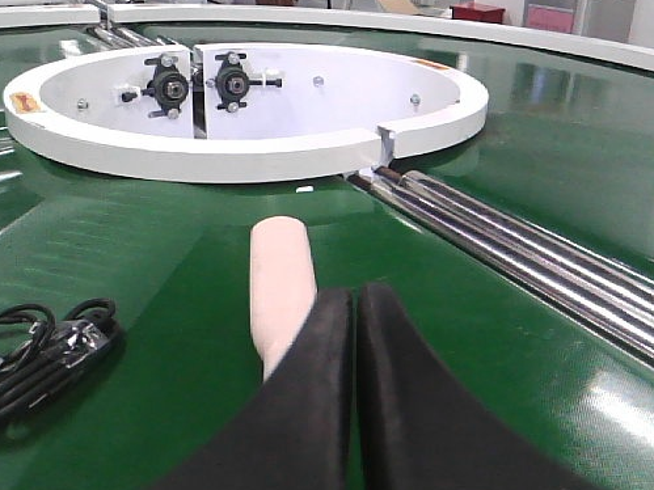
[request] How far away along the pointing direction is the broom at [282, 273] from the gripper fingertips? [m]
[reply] 0.230
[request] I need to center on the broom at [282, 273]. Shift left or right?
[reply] left
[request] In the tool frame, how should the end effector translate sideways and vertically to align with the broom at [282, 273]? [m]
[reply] left by 0.039, then down by 0.120
